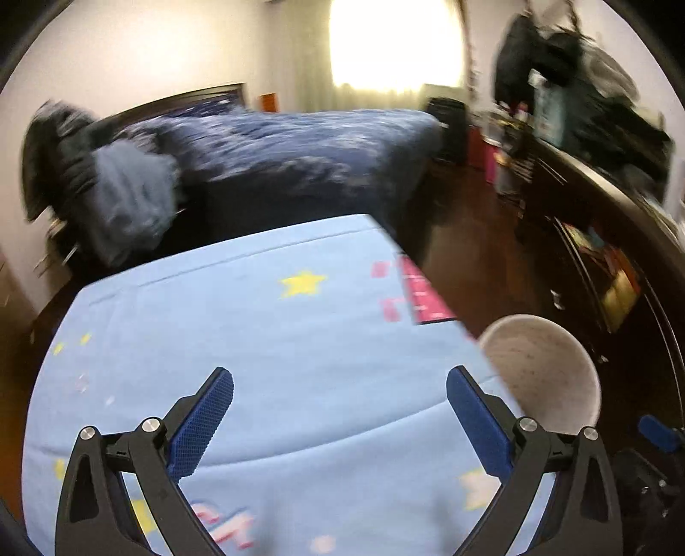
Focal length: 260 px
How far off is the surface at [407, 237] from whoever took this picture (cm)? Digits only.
129.5

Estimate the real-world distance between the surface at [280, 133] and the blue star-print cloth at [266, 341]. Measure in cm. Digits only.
86.6

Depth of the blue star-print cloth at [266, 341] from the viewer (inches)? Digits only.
9.0

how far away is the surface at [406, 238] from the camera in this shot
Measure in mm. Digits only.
1288

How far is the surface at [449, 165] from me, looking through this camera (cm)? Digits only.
234.2

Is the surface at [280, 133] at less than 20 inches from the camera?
No

